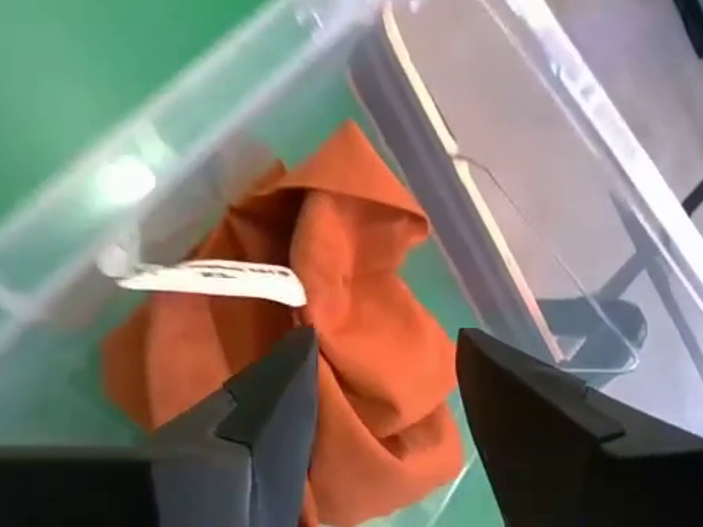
What's the depth of the spot at pixel (x=519, y=444) in this frame? [centimeters] Answer in JSON.
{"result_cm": 7.9}
In terms of depth, which comes first from the camera: the spot at pixel (x=356, y=141) or the spot at pixel (x=182, y=28)? Answer in JSON.
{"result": "spot at pixel (x=356, y=141)"}
Compute the depth of the spot at pixel (x=103, y=92) in camera coordinates. [centimeters] Answer in JSON.
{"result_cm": 22.5}
What's the 3D distance the spot at pixel (x=519, y=444) to the spot at pixel (x=182, y=28)? [centimeters] Answer in JSON.
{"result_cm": 25.5}
Need depth of the spot at pixel (x=169, y=50) from the camera. [centimeters] Answer in JSON.
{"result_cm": 24.1}
